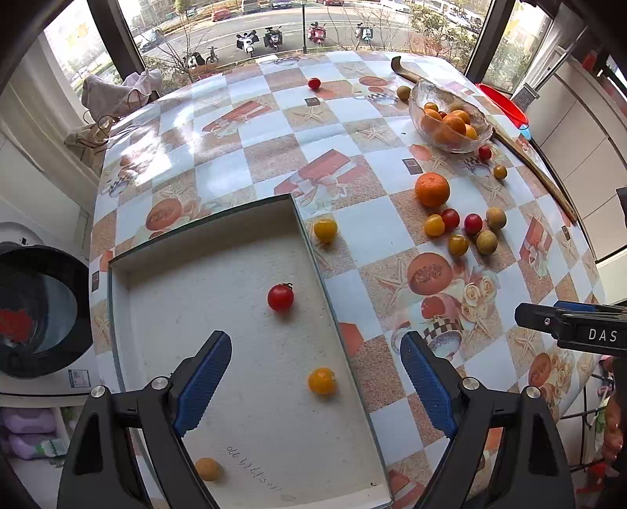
**Question:** If the robot shifts sideways to the camera's left, does it go away from or toward the shallow white box near (x=188, y=274)?
**Answer:** toward

**Question:** At a constant speed, which of the lone red tomato near (x=314, y=83) or the red cherry tomato near (x=280, y=297) would the camera reach sooner if heading straight for it?
**Answer:** the red cherry tomato

